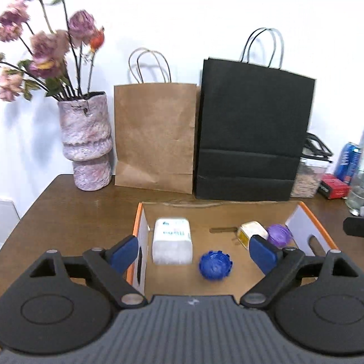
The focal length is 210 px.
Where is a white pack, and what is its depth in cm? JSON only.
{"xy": [172, 240], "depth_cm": 33.0}
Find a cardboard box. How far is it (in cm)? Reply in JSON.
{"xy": [223, 206], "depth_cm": 39.1}
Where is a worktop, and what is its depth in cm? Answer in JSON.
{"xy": [83, 206], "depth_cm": 44.5}
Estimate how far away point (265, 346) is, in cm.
3.9
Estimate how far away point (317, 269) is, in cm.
8.1
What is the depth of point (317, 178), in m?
0.513
